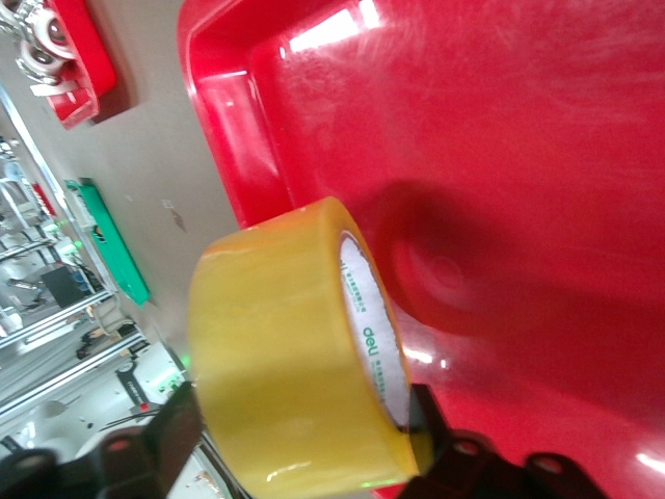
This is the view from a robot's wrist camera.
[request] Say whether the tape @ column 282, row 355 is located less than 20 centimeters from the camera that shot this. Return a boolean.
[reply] true
